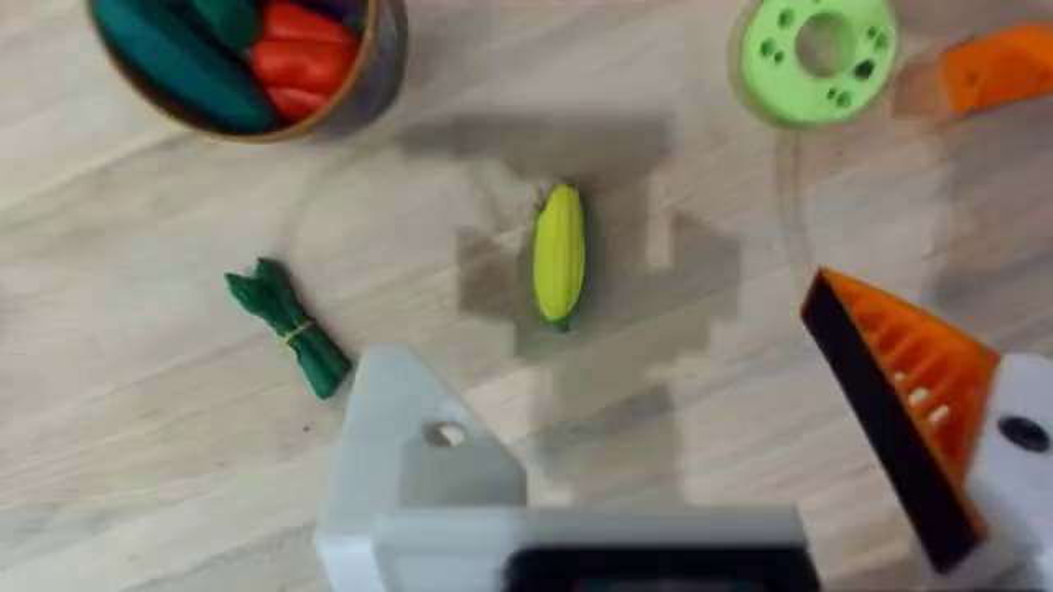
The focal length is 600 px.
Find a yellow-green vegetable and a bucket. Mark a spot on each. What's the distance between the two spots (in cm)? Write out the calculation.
Yellow-green vegetable: at (560, 252), depth ≈ 37.3 cm
Bucket: at (247, 66), depth ≈ 34.1 cm
Offset in the image plane ≈ 20.7 cm
Depth offset = 37.3 − 34.1 = 3.2 cm
Distance = √(offset in the image plane² + depth offset²) = √(20.7² + 3.2²) = 20.9 cm
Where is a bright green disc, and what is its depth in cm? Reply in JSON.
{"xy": [818, 53], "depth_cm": 40.4}
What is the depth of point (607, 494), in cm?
41.2
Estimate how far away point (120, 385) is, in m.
0.410
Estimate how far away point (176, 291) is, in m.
0.409
